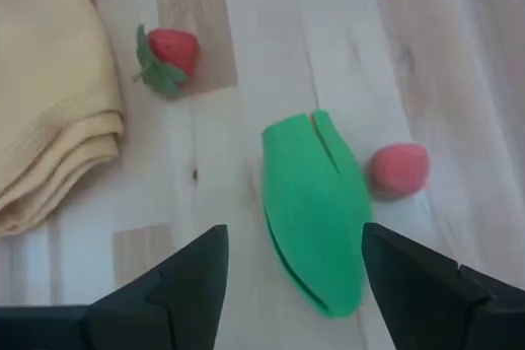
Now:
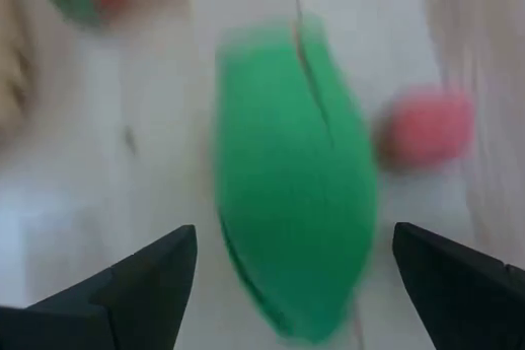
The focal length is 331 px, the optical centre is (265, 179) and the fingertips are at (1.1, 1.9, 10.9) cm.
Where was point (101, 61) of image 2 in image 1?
[177, 120]
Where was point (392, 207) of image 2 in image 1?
[378, 218]
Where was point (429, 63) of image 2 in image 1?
[402, 125]
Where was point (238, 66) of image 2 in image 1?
[275, 138]
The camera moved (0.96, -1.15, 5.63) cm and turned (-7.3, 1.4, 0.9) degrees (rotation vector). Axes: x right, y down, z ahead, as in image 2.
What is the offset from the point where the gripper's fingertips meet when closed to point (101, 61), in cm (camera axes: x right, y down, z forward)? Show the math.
Match in image 1: (177, 120)
Lens distortion: small
With the camera's turn undone = (177, 120) rotated by (7.3, -1.4, -0.9) degrees = (164, 76)
Shift in x = 164 - 101 = 63 px
Pixels from centre = 164 - 265 = -101 px
Depth = (focal length * move right - pixels from centre * move ahead) / shift = (331 * 0.96 - (-101) * 5.63) / 63 = (317.76 - (-568.63)) / 63 = 886.39 / 63 = 14.1 cm
Right of the camera = (x - centre x) * depth / focal length = (101 - 265) * 14.1 / 331 = -7.0 cm
Down from the camera = (y - centre y) * depth / focal length = (61 - 179) * 14.1 / 331 = -5.0 cm
Offset = (right, down, depth) - fingertips = (-7.0, -5.0, 14.1) - (1.1, 1.9, 10.9) = (-8.1, -6.9, 3.2) cm
Would closing now pinch that exact spot? no
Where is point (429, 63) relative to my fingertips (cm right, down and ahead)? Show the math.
Match in image 1: (402, 125)
Lens distortion: small
With the camera's turn undone = (402, 125) rotated by (7.3, -1.4, -0.9) degrees = (395, 79)
Shift in x = 395 - 429 = -34 px
Pixels from centre = 395 - 265 = 130 px
Depth = (focal length * move right - pixels from centre * move ahead) / shift = (331 * 0.96 - 130 * 5.63) / (-34) = (317.76 - 731.9) / (-34) = -414.14 / (-34) = 12.2 cm
Right of the camera = (x - centre x) * depth / focal length = (429 - 265) * 12.2 / 331 = 6.0 cm
Down from the camera = (y - centre y) * depth / focal length = (63 - 179) * 12.2 / 331 = -4.3 cm
Offset = (right, down, depth) - fingertips = (6.0, -4.3, 12.2) - (1.1, 1.9, 10.9) = (4.9, -6.2, 1.3) cm
Would closing now pinch that exact spot? no
